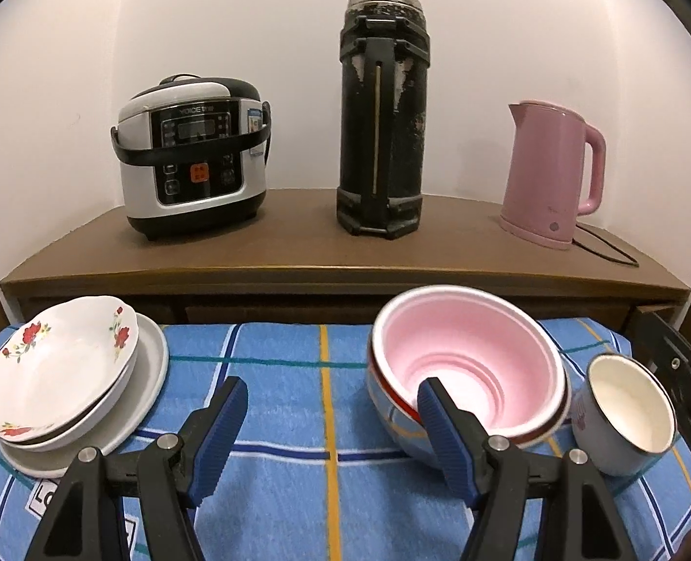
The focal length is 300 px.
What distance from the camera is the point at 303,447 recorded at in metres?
0.156

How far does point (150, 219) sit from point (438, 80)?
0.612 meters

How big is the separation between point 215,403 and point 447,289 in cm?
16.1

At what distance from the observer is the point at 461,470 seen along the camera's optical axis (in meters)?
0.066

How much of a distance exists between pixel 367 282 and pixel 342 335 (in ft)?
0.187

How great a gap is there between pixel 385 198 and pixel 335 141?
0.333 metres

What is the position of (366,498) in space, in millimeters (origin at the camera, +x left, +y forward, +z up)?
(-13, 130, -117)

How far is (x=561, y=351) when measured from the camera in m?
0.241

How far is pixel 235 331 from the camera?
249 millimetres

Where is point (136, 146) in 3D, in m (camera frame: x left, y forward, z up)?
(0.233, 0.255, 0.159)

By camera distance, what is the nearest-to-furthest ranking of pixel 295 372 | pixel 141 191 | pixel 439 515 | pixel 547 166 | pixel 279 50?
pixel 439 515 → pixel 295 372 → pixel 141 191 → pixel 547 166 → pixel 279 50

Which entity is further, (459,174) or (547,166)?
(459,174)

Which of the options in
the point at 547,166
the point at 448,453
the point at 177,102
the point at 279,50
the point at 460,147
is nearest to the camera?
the point at 448,453

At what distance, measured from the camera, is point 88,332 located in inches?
8.05

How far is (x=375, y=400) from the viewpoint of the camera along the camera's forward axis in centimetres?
14.5

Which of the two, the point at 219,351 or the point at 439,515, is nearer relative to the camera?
the point at 439,515

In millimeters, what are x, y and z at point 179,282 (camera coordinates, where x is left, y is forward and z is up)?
(163, 263, 0)

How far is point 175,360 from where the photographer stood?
0.687ft

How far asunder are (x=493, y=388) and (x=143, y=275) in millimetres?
327

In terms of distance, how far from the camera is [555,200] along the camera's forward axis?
1.205 ft

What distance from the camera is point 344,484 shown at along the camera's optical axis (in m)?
0.137

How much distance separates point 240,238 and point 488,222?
40.2 cm
